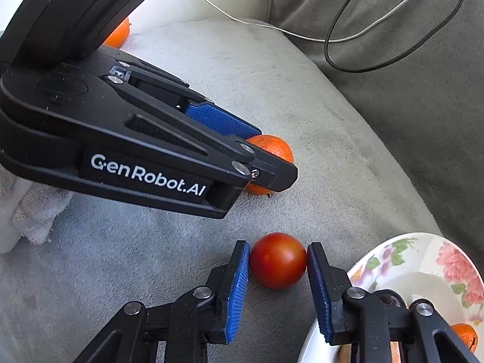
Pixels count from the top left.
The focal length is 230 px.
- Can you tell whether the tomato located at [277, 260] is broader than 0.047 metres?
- no
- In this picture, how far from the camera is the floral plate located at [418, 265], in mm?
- 133 millimetres
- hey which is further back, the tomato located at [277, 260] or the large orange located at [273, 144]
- the large orange
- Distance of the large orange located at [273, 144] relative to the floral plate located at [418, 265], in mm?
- 128 millimetres
